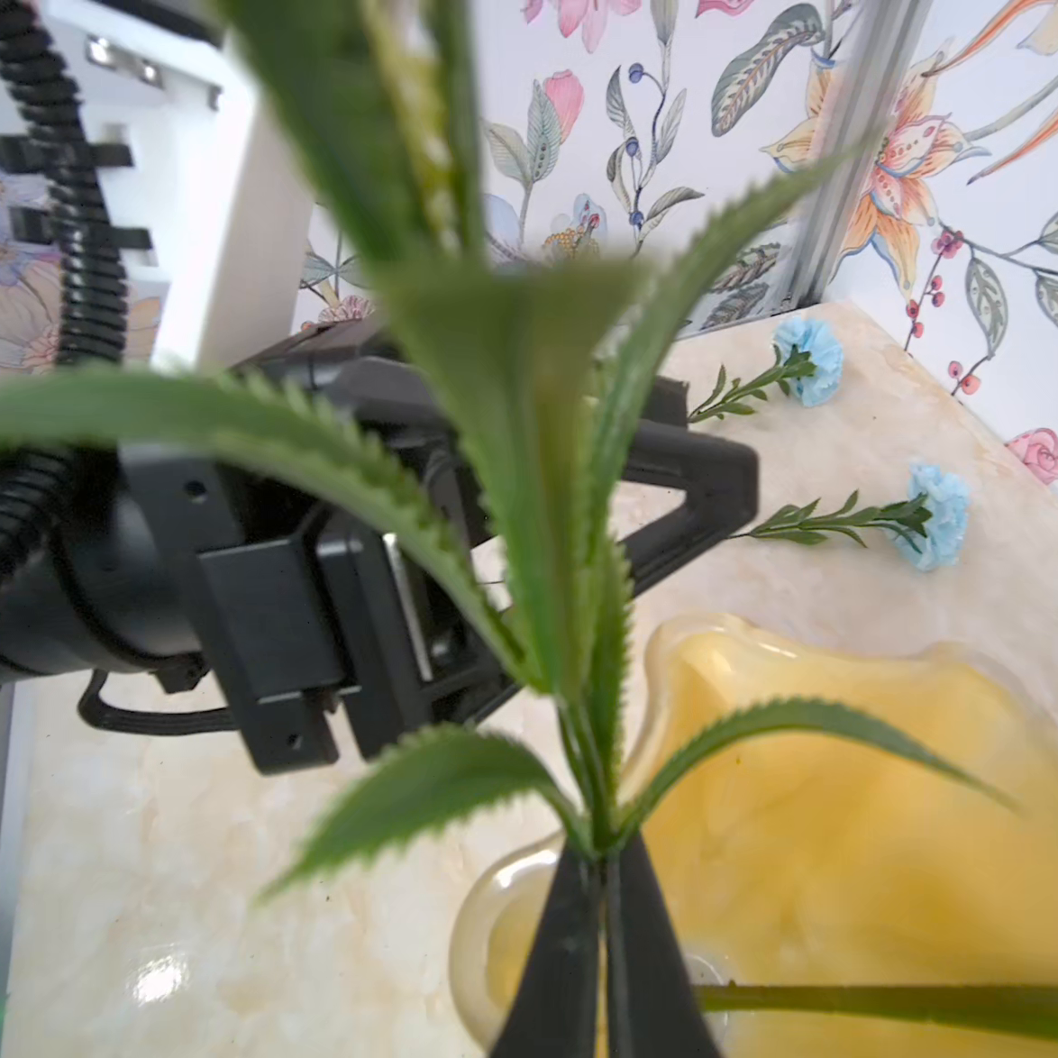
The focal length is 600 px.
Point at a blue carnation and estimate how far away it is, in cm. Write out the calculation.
Position in the image: (804, 335)
Edge pixels: (792, 317), (830, 396)
Size in the image = √((830 − 792)² + (396 − 317)²) = 88 px
Physical size ≈ 6.8 cm
Depth = focal length × physical size / size in the image = 600 × 6.8 / 88 = 46.4 cm
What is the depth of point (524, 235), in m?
0.489
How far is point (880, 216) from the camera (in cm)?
56.0
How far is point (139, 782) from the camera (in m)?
0.326
